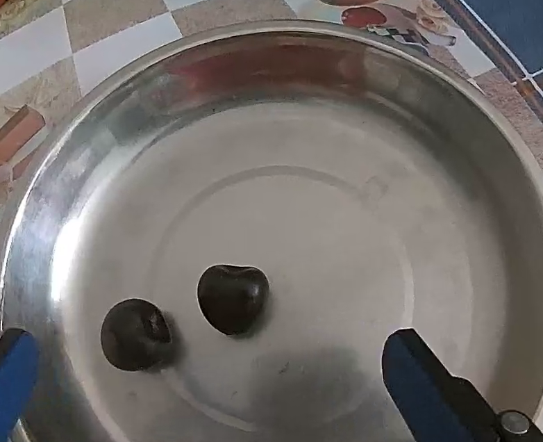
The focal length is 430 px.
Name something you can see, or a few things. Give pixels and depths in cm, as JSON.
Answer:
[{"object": "steel bowl", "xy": [453, 125], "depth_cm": 17.3}]

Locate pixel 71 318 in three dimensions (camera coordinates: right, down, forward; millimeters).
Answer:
(-88, 44, 171)

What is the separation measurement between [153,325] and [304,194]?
0.09 meters

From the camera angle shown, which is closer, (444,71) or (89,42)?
(444,71)

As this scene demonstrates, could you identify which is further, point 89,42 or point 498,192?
point 89,42

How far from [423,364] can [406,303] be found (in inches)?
3.07

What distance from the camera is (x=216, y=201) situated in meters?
0.19

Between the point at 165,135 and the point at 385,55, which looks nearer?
the point at 385,55

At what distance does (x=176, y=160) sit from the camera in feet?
0.65

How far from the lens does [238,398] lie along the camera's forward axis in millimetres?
160

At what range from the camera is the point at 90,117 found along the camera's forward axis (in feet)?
0.58

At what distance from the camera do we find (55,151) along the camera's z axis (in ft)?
0.56

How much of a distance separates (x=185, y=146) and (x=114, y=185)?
0.127 feet

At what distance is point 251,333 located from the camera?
17.0 cm

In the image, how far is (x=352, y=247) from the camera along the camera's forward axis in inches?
7.09

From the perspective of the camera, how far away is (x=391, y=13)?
0.23 metres

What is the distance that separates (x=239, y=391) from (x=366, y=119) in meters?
0.13

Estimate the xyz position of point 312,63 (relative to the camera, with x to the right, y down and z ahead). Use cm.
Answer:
(2.1, -7.4, 19.1)
